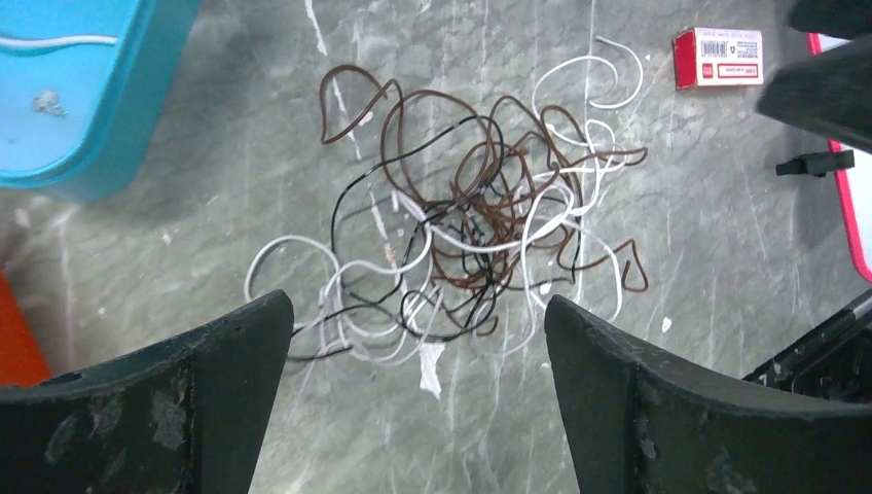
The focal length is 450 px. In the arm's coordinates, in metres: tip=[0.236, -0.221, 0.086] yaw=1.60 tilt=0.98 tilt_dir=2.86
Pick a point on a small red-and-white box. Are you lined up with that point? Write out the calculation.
Small red-and-white box: pixel (719, 54)
Spot straight below the gripper: (358, 287)
Gap right in the picture ≈ 0.240 m
Gap up in the picture ≈ 0.154 m
Picture right, in the arm's axes = (cos(yaw), sin(yaw)) = (cos(1.60), sin(1.60)) = (-0.029, 1.000)
Picture up, in the arm's axes = (-sin(yaw), cos(yaw)) = (-1.000, -0.029)
Move = gap right × picture right + gap up × picture up = 0.240 × (-0.029, 1.000) + 0.154 × (-1.000, -0.029) = (-0.161, 0.236) m
New position = tip + move = (0.236, -0.221) + (-0.161, 0.236) = (0.075, 0.015) m
Length of the move = √((-0.161)² + 0.236²) = 0.286 m
Lined up (within 0.02 m)? 0.286 ≥ 0.02, so no
